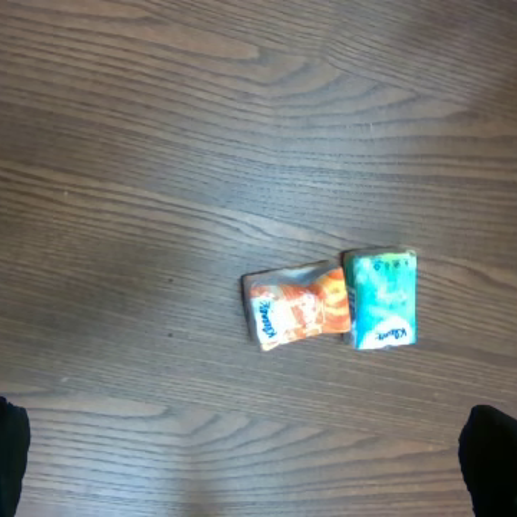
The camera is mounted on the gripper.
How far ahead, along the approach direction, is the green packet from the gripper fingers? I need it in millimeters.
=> Estimated 241 mm.
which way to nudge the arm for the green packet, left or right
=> I'd say right.
